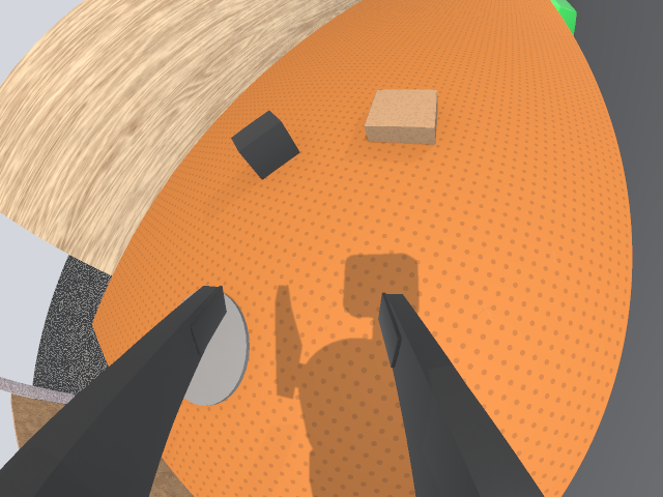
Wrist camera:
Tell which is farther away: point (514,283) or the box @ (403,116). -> box @ (403,116)
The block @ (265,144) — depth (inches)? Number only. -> 8.6
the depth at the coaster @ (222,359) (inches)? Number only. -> 6.8
